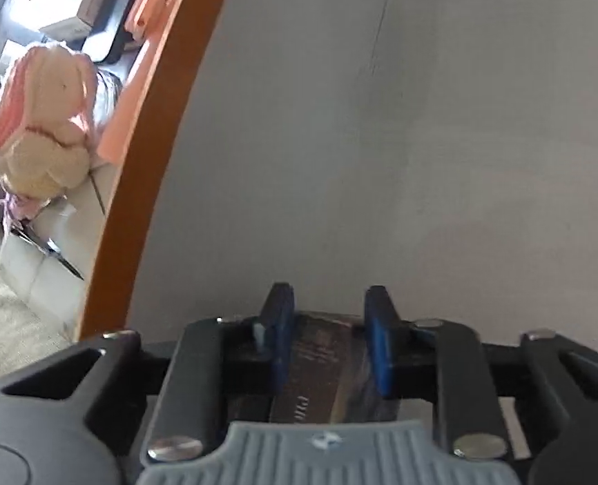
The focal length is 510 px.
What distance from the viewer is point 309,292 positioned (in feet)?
0.745

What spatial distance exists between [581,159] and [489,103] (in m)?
0.046

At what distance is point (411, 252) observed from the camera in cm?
20.8

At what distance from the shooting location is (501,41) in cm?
19.6

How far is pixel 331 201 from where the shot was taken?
0.225 meters

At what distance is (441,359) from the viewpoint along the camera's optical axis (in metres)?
0.079

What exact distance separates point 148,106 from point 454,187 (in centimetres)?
12.3

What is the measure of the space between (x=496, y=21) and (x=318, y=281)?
0.456ft

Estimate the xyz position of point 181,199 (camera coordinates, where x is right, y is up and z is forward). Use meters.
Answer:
(-0.037, 0.013, 0.161)

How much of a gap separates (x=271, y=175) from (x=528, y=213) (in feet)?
0.323

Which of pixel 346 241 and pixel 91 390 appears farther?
pixel 346 241

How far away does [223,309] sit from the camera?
7.34 inches

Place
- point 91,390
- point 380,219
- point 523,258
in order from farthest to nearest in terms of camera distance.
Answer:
point 380,219
point 523,258
point 91,390

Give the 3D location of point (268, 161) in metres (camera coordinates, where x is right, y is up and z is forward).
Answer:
(-0.011, 0.030, 0.188)

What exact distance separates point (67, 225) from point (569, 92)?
344mm

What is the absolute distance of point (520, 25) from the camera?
191 millimetres

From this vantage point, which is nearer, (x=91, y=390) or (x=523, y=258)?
(x=91, y=390)

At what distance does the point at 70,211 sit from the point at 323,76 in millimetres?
253

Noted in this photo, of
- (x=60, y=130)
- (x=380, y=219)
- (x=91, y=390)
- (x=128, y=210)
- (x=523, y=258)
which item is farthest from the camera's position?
(x=60, y=130)

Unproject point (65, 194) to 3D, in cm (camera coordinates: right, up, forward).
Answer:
(-18.3, 3.3, 37.6)

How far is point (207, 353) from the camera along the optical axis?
8.1 cm

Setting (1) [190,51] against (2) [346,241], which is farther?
(2) [346,241]

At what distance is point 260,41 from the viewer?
0.170m
